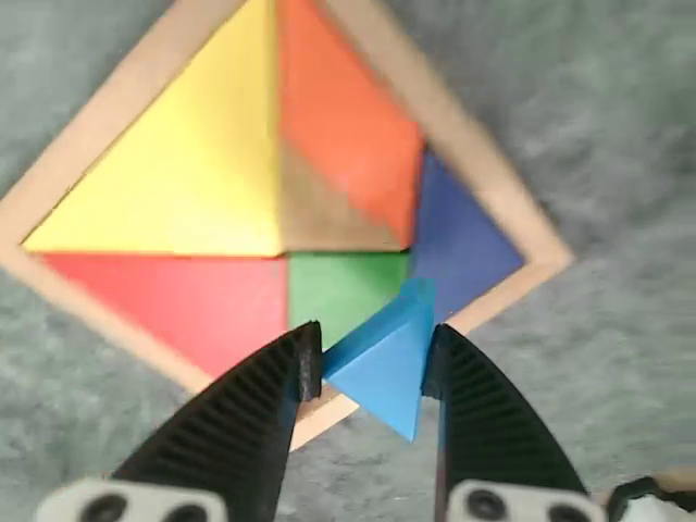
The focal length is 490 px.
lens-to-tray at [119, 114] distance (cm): 14.8
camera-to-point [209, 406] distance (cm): 9.6
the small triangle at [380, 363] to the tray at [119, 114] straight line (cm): 10.5
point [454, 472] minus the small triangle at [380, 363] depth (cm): -4.0
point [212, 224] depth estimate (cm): 16.3
